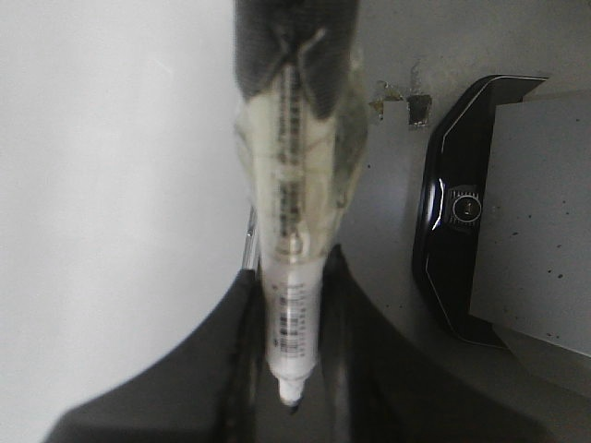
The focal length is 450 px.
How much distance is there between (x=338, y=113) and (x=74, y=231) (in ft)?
0.798

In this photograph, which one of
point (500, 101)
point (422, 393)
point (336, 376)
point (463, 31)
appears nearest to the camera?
point (422, 393)

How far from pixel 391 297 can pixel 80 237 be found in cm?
86.5

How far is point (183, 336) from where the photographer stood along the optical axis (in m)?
0.349

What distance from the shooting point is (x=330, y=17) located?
69 mm

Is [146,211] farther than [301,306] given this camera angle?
Yes

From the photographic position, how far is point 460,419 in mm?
63

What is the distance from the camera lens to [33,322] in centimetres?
26.6

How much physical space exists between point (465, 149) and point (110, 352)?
2.517 ft

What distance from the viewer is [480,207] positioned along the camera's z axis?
827mm

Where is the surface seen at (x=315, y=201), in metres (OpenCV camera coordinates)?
(0.004, 0.000, 0.087)

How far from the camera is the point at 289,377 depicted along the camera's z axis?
0.111 meters

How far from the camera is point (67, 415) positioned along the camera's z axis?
0.195 ft

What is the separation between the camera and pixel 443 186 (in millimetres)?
913

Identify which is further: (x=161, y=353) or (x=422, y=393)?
(x=161, y=353)

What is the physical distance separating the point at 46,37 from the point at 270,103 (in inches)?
9.07

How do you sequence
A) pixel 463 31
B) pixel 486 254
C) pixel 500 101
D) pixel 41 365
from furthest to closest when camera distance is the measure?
pixel 463 31
pixel 500 101
pixel 486 254
pixel 41 365

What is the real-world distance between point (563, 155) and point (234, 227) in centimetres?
47.7

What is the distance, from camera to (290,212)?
8.7 centimetres

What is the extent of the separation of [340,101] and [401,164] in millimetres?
988

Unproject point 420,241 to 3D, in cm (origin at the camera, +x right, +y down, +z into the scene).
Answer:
(26.7, 8.7, 97.6)

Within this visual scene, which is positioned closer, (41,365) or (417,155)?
(41,365)

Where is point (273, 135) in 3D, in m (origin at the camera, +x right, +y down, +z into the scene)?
(-0.004, -0.011, 0.079)
